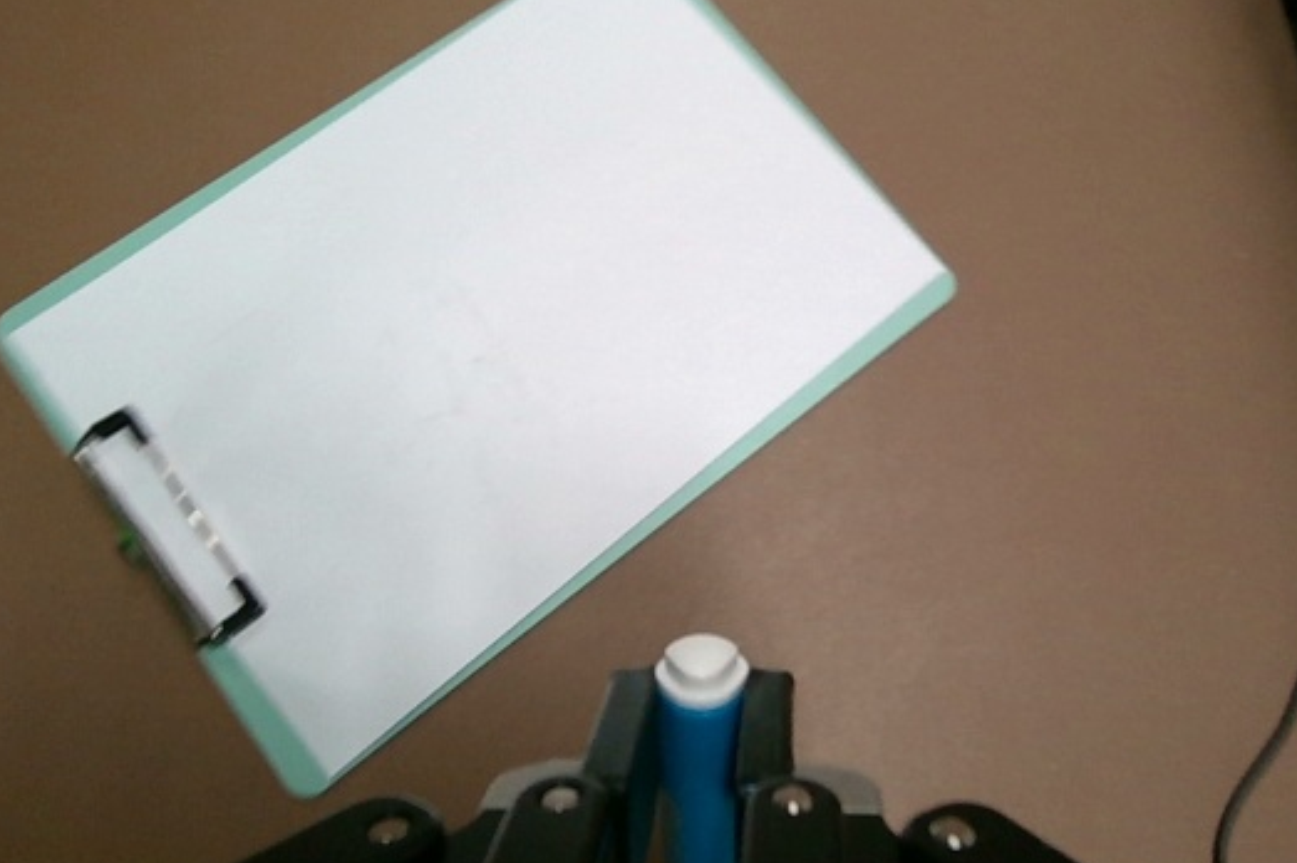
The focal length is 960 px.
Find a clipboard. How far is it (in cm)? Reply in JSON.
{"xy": [435, 355], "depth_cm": 37.1}
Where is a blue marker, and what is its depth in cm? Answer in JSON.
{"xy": [700, 673], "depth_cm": 15.2}
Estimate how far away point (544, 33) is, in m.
0.41
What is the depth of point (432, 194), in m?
0.39
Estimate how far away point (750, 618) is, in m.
0.35
